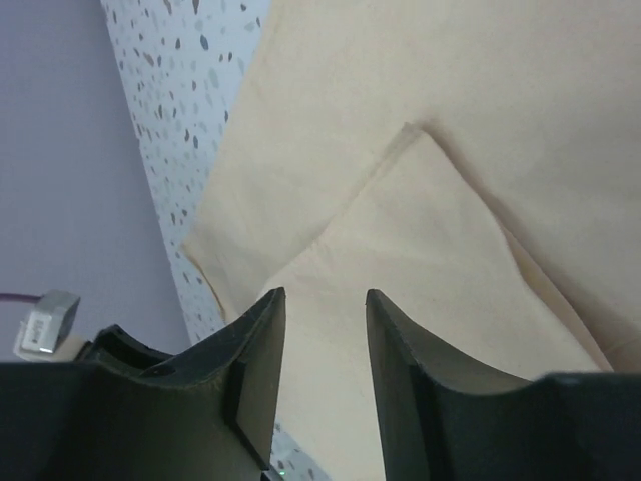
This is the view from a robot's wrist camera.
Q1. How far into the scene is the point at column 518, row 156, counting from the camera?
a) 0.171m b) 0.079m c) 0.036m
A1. a)

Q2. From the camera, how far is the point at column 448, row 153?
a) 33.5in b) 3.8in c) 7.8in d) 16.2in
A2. c)

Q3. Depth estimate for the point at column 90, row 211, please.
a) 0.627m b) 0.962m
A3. a)

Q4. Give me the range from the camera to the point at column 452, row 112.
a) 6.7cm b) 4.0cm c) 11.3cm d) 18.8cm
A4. d)

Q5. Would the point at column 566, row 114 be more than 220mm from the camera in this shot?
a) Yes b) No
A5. b)

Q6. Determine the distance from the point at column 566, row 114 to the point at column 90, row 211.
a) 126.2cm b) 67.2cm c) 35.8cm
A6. b)

